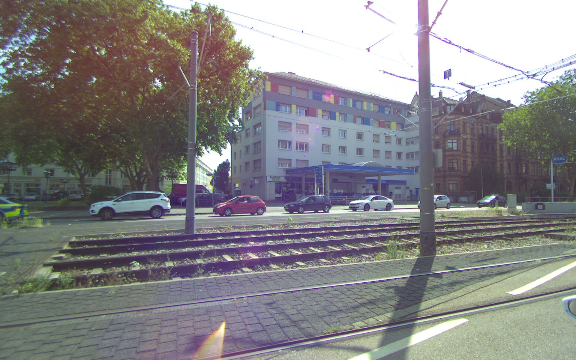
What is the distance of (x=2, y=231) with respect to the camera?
1001 centimetres

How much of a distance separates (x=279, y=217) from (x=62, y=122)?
19075mm

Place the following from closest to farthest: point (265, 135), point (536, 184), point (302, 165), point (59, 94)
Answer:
point (59, 94) → point (302, 165) → point (265, 135) → point (536, 184)

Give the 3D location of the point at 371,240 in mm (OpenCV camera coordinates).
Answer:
(2691, 1861, 9825)

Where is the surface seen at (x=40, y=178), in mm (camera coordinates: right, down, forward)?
(-54352, -756, 64192)

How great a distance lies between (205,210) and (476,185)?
44368 mm

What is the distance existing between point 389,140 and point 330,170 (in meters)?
19.9

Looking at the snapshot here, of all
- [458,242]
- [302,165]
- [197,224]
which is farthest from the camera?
[302,165]

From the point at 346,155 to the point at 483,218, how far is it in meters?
34.8

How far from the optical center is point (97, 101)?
30469mm

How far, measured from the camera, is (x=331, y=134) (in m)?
51.2

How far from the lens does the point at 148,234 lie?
956 cm

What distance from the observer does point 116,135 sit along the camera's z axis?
98.7 ft

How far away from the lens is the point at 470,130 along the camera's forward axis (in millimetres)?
57033

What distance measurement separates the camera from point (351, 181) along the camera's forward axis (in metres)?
52.2

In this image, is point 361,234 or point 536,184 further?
point 536,184

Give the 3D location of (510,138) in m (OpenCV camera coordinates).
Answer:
(38.29, -7.29, 51.38)

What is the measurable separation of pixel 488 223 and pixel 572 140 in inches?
1687

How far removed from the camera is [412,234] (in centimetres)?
1081

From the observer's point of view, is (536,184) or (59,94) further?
(536,184)

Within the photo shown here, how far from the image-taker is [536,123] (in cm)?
4545

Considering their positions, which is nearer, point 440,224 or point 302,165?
point 440,224

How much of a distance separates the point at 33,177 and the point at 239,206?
67.2 metres
